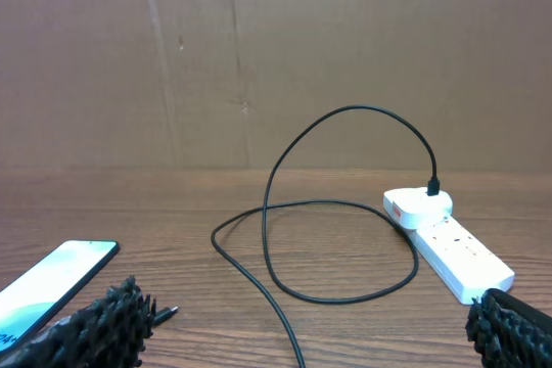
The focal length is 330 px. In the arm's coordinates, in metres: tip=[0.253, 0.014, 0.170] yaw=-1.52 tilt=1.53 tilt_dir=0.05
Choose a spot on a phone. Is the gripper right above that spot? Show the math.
Phone: at (32, 300)
Where the gripper would land: below the picture
Gap right in the picture ≈ -0.295 m
Gap up in the picture ≈ 0.172 m
Picture right, in the arm's axes = (cos(yaw), sin(yaw)) = (cos(-1.52), sin(-1.52)) = (0.051, -0.999)
Picture up, in the arm's axes = (-sin(yaw), cos(yaw)) = (0.999, 0.051)
Move = gap right · picture right + gap up · picture up = -0.295 · (0.051, -0.999) + 0.172 · (0.999, 0.051) = (0.157, 0.303) m
New position = tip + move = (0.253, 0.014) + (0.157, 0.303) = (0.410, 0.317) m
Length of the move = √(0.157² + 0.303²) = 0.341 m
Lined up (within 0.02 m)? 0.341 ≥ 0.02, so no
